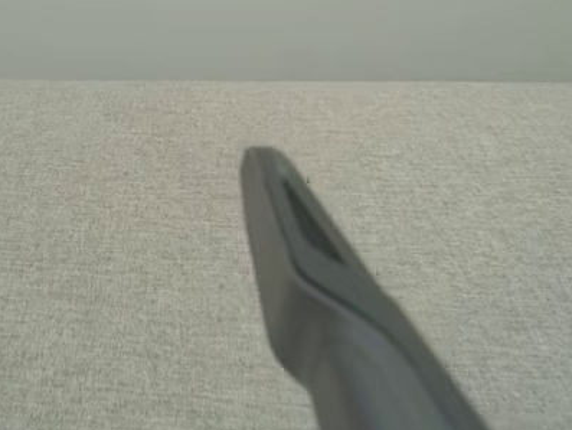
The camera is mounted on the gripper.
Which one's nearer, the point at (231, 16) or the point at (334, 129)?
a: the point at (231, 16)
b: the point at (334, 129)
Answer: b
depth of the point at (0, 169)
a: 32.0 cm
b: 16.1 cm
Answer: a
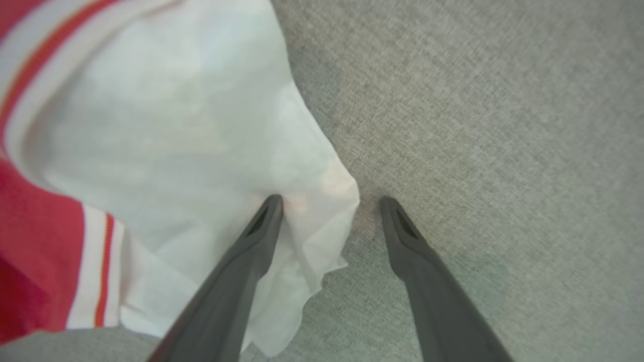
depth of the point at (418, 143)
a: 8.4 cm
b: 13.7 cm
Answer: a
